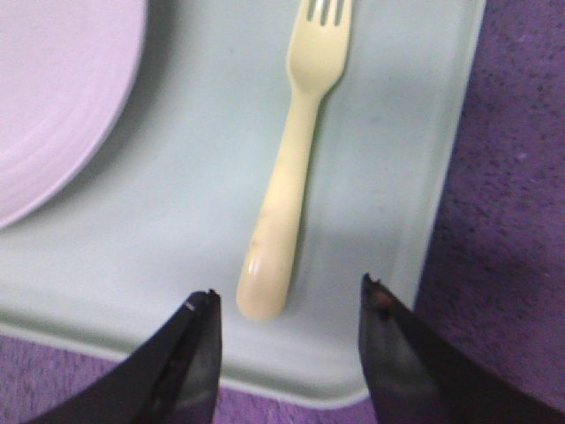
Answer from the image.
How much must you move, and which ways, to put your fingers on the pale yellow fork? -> The arm brings its fingertips to the pale yellow fork by translating the gripper 1.3 cm right, 6.3 cm up and 11.4 cm forward.
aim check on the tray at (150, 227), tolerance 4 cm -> No
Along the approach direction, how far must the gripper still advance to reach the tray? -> To be level with the tray, the gripper must still advance 9.0 cm.
